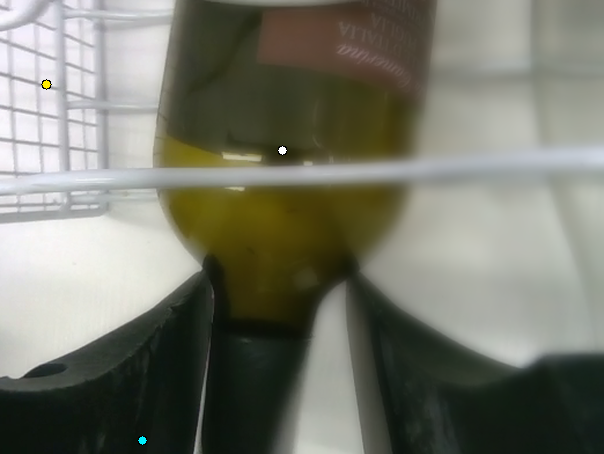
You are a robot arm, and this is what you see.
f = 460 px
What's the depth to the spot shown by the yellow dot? 22.7 centimeters
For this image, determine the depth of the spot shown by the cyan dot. 8.0 centimeters
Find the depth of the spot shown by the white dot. 10.7 centimeters
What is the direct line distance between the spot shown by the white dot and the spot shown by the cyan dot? 6.6 centimeters
